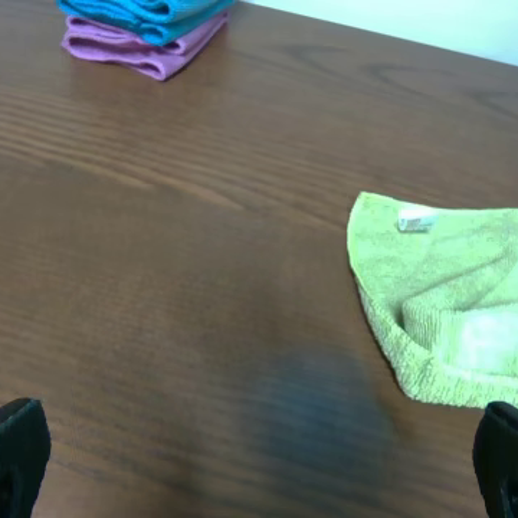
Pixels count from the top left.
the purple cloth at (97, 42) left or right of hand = left
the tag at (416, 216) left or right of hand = right
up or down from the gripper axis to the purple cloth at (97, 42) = up
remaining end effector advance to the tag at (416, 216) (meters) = 0.245
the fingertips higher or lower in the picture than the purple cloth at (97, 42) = lower
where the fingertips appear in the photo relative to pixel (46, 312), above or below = below
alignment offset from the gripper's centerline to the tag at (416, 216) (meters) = right 0.114; down 0.048
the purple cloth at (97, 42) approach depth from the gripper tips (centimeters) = 37.8
